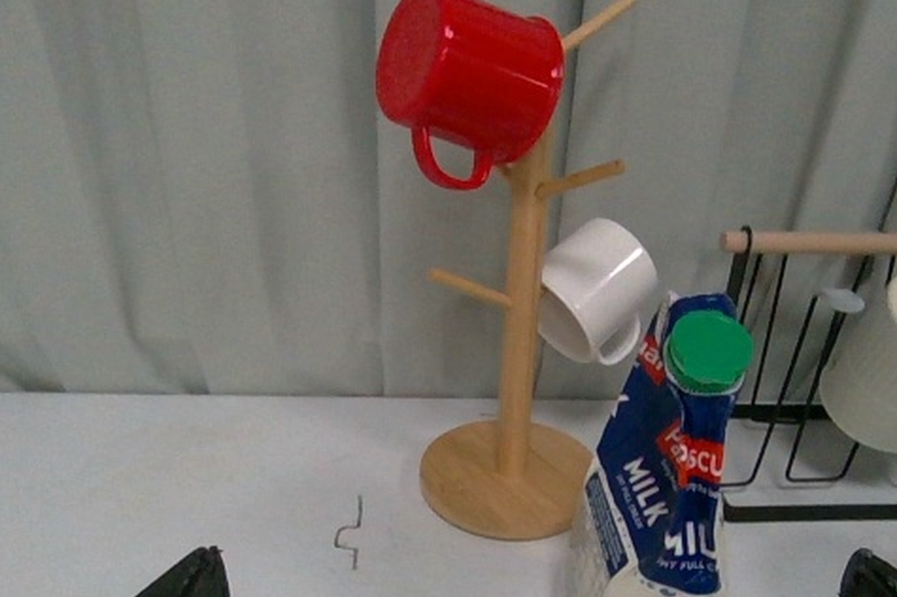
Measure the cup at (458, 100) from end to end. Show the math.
Real size ≈ 8.5 cm
Opposite edges: (431, 180), (491, 7)
Size in the image = sqrt((491 - 431)^2 + (180 - 7)^2) = 183 px
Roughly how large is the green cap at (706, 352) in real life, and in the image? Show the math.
Real size ≈ 3.0 cm
Opposite edges: (671, 335), (744, 371)
Size in the image = sqrt((744 - 671)^2 + (371 - 335)^2) = 81 px
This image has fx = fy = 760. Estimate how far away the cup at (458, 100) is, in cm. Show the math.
Distance from the camera = focal length * real size / size in the image = 760 * 8.5 / 183 = 35.3 cm
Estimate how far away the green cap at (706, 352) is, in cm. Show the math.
Distance from the camera = focal length * real size / size in the image = 760 * 3.0 / 81 = 28.1 cm
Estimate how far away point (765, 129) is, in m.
0.502
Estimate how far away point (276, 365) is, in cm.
61.0
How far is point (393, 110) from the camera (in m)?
0.371
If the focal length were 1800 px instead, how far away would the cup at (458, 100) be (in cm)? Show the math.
Distance from the camera = focal length * real size / size in the image = 1800 * 8.5 / 183 = 83.6 cm
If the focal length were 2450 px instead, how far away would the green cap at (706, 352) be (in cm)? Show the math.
Distance from the camera = focal length * real size / size in the image = 2450 * 3.0 / 81 = 90.7 cm
